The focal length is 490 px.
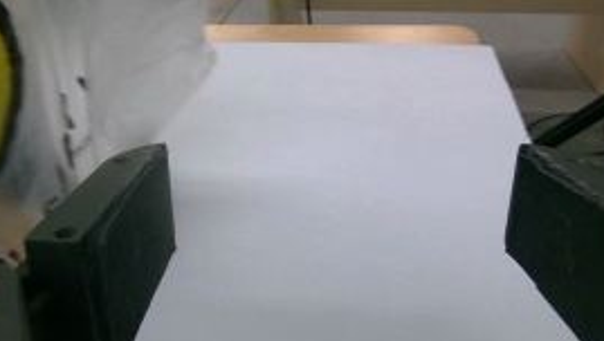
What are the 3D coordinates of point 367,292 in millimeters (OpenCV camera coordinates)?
(27, 51, 204)

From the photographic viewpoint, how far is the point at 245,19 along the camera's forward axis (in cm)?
249.8

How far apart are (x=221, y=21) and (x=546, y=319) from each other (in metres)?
2.51

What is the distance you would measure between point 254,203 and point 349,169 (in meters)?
0.06

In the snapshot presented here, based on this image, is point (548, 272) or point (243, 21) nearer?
point (548, 272)

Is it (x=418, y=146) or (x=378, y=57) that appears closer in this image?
(x=418, y=146)

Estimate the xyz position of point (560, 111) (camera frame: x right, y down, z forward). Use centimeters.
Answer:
(89.7, -20.7, 166.3)

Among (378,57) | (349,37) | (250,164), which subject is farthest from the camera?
(349,37)

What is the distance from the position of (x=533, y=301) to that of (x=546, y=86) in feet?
6.09

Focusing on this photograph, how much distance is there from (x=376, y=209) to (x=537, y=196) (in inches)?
6.13

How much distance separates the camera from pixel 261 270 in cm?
21.9

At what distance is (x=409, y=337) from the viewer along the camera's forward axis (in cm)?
18.4

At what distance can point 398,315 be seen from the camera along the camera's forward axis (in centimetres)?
19.4

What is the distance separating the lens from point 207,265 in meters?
0.23

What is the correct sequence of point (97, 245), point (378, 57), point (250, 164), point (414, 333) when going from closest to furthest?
point (97, 245) < point (414, 333) < point (250, 164) < point (378, 57)

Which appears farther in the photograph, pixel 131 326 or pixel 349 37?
pixel 349 37

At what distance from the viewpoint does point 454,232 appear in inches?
9.01

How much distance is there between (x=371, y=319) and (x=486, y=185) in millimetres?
107

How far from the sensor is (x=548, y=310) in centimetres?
18.9

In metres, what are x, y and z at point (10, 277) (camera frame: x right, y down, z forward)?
(-0.040, 0.015, 0.068)

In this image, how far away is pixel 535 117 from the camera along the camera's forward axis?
164.6cm

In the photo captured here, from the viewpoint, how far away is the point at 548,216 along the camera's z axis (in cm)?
8.9
